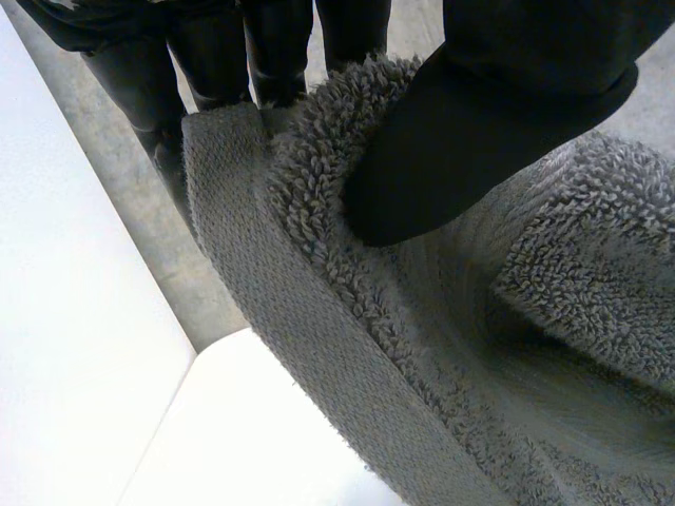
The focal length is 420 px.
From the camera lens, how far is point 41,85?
59.7cm

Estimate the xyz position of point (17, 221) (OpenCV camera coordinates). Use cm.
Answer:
(-34.5, -3.7, 44.1)

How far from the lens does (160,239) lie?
0.683 m

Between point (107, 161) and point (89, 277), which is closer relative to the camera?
point (89, 277)

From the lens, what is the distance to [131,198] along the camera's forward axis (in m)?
0.662

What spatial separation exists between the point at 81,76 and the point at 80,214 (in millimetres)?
219

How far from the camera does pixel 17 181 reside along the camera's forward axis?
0.467m

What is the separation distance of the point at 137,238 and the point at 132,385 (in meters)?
0.261

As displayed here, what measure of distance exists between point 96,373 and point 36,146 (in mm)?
305

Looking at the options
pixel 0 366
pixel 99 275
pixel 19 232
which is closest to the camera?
pixel 0 366

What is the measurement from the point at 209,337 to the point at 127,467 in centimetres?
30.0

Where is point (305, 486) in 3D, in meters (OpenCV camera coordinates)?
(-0.028, 0.196, 0.350)

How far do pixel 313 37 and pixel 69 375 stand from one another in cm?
54.8

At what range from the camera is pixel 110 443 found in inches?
17.15

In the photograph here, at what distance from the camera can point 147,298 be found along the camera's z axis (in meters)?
0.641

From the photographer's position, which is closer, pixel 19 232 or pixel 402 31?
pixel 19 232

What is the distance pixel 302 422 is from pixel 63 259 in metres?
0.342

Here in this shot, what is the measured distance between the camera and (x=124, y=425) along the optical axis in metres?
0.470

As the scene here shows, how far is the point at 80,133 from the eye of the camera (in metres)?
0.631

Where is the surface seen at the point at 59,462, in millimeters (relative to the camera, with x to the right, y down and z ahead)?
(-252, 186, 371)

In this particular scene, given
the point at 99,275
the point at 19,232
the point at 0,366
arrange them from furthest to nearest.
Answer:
the point at 99,275
the point at 19,232
the point at 0,366

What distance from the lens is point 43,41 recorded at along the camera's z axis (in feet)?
1.956

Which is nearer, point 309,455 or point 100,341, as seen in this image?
point 309,455
